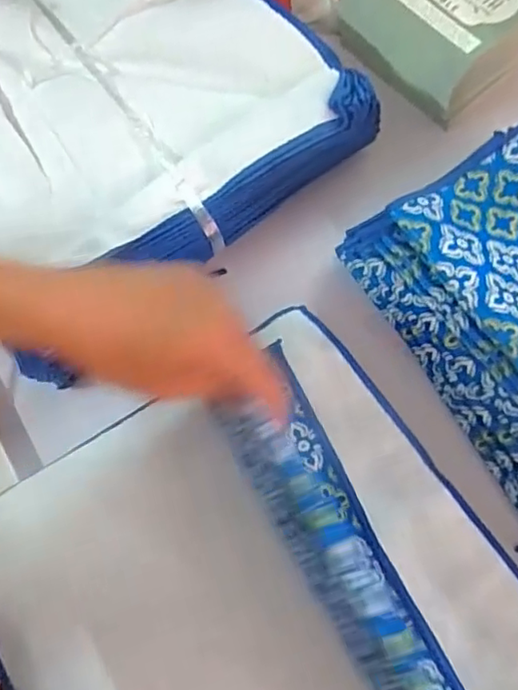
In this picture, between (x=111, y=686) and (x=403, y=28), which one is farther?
(x=403, y=28)

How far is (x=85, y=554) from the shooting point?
1.280 ft

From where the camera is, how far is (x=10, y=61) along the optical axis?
453 mm

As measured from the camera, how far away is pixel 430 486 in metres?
0.374

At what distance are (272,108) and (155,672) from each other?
373 millimetres

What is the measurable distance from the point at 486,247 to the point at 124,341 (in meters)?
0.227

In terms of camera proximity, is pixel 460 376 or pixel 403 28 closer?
pixel 460 376

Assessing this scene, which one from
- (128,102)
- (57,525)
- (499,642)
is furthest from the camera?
(128,102)

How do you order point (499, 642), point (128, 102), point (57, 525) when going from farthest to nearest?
point (128, 102)
point (57, 525)
point (499, 642)

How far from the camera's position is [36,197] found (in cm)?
43.1

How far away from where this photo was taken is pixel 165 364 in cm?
28.6

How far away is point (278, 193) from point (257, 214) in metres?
0.022

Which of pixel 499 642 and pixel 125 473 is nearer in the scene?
pixel 499 642

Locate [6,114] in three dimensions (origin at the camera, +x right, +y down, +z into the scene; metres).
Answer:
(-0.193, -0.176, 0.446)

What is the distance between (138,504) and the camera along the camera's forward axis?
0.398 meters

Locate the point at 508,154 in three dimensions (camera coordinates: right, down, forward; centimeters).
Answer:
(15.5, -12.0, 38.1)

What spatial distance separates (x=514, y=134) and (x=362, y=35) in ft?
0.564

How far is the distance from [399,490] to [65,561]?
215 mm

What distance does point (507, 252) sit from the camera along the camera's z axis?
14.68 inches

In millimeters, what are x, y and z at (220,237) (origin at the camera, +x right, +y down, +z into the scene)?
(-28, -76, 424)

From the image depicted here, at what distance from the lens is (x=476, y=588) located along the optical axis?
1.186 feet

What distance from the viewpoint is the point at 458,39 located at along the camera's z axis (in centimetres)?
40.8

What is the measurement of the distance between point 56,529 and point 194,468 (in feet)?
0.320
